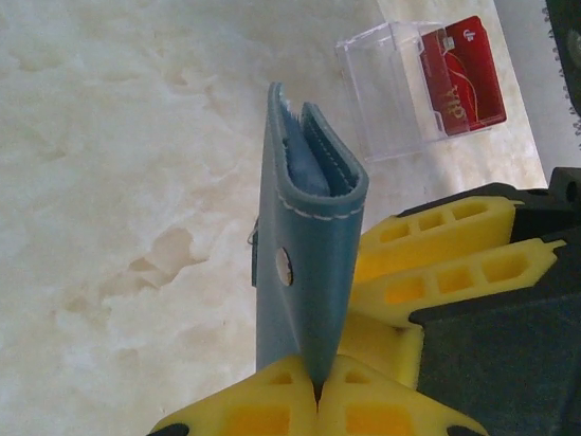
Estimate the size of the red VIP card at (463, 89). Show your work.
Physical span ≈ 9.5 cm
Opposite edges: (448, 27), (474, 129)
Apparent span = √((474 − 448)² + (129 − 27)²) = 105 px
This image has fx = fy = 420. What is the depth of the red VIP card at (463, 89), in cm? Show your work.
Distance = focal length × physical span ÷ apparent span = 420 × 9.5 ÷ 105 = 38.0 cm
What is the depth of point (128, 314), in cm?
22.1
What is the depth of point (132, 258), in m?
0.227
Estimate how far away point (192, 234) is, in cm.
25.1
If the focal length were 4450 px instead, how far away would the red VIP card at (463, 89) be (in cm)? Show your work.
Distance = focal length × physical span ÷ apparent span = 4450 × 9.5 ÷ 105 = 402.6 cm
